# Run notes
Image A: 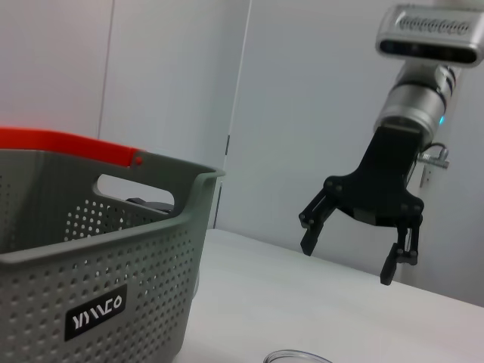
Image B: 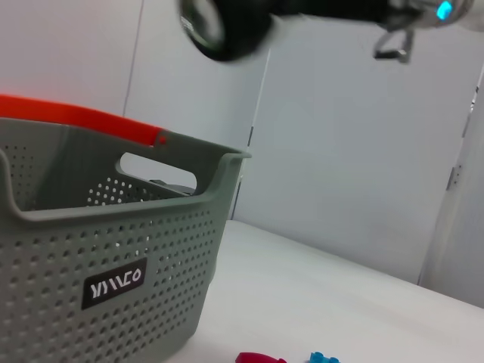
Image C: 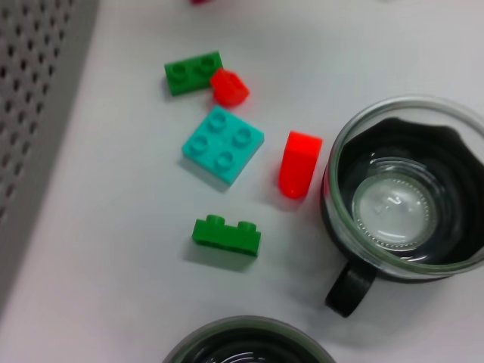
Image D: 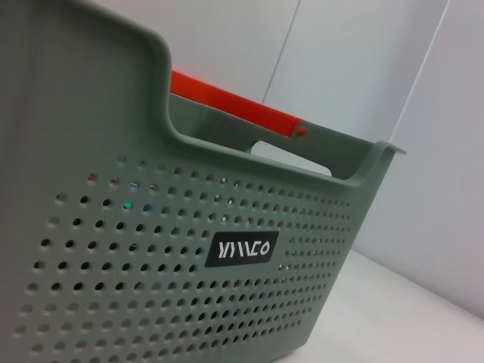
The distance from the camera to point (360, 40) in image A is 89cm.
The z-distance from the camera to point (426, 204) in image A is 90cm.
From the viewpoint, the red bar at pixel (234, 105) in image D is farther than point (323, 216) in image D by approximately 20cm.
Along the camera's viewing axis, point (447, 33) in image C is 26cm out.
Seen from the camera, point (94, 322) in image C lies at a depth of 22cm.
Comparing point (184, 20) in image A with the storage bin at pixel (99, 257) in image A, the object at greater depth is point (184, 20) in image A.
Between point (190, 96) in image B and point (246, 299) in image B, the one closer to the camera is point (246, 299) in image B.
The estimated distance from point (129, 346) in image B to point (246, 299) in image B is 27cm.
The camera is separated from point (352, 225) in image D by 37cm.
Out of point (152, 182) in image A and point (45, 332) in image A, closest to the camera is point (45, 332) in image A.
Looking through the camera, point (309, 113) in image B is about 94cm away.
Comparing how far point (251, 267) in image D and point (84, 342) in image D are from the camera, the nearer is point (84, 342) in image D.
